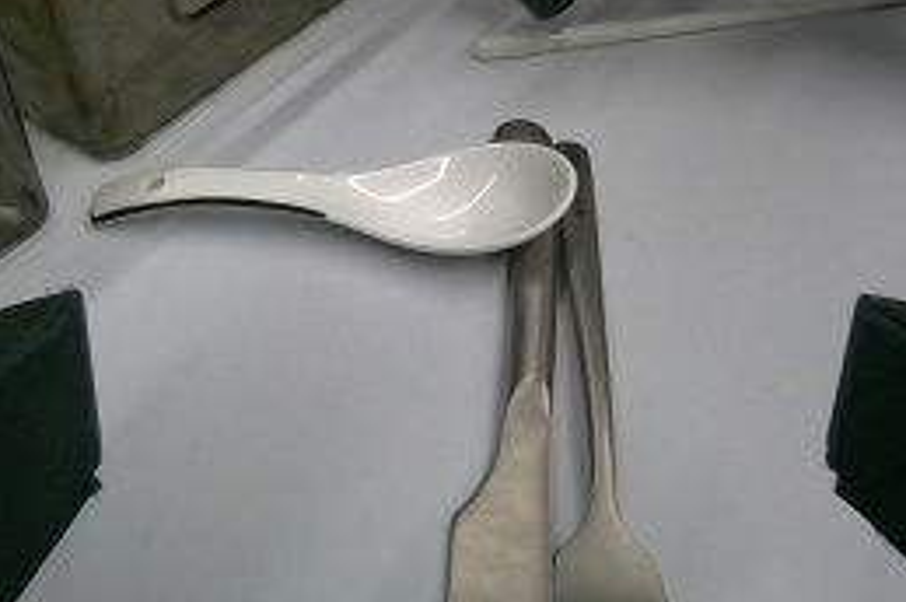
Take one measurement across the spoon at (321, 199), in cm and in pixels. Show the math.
Real size: about 13.4 cm
Edge pixels: (96, 199), (568, 199)
Size in pixels = 568 - 96 = 472 px
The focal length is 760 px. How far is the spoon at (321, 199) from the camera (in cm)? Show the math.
Distance = focal length * real size / size in pixels = 760 * 13.4 / 472 = 21.6 cm
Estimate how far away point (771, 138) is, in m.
0.262
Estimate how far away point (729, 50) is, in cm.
30.0
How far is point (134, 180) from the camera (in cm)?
21.6
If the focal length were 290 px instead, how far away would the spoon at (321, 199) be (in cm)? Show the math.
Distance = focal length * real size / size in pixels = 290 * 13.4 / 472 = 8.2 cm
